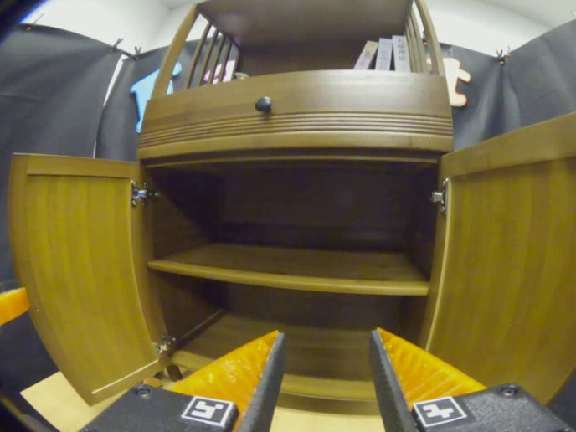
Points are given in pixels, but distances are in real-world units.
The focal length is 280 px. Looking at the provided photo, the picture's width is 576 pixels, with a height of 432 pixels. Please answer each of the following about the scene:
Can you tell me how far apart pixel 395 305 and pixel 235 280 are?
484 mm

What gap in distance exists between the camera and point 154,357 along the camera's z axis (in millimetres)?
487

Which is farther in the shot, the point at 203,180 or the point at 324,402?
the point at 203,180

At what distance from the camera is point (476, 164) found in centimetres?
23.9

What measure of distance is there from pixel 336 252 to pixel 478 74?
3.666 ft

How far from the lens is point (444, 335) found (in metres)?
0.284

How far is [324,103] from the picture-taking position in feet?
1.220

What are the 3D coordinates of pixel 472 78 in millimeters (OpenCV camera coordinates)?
(770, -714, 819)

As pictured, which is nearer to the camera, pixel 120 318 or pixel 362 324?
pixel 120 318

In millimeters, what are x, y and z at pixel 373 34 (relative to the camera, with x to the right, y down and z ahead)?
(238, -657, 629)

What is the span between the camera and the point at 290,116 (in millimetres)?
384

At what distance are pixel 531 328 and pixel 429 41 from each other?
53.6cm

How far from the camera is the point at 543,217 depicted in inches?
5.23

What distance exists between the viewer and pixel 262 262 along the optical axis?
21.05 inches

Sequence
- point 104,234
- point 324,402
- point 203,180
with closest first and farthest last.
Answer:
point 104,234, point 324,402, point 203,180

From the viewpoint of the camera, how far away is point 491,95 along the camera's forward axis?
79.9 cm

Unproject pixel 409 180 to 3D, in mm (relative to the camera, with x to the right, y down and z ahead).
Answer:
(309, -107, 631)

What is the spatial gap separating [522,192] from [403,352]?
0.183 meters

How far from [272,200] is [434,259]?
47.3cm

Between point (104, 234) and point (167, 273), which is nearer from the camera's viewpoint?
point (104, 234)

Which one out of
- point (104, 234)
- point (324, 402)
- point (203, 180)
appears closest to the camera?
point (104, 234)

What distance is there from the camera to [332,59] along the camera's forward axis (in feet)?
2.325

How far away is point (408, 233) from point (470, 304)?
410mm
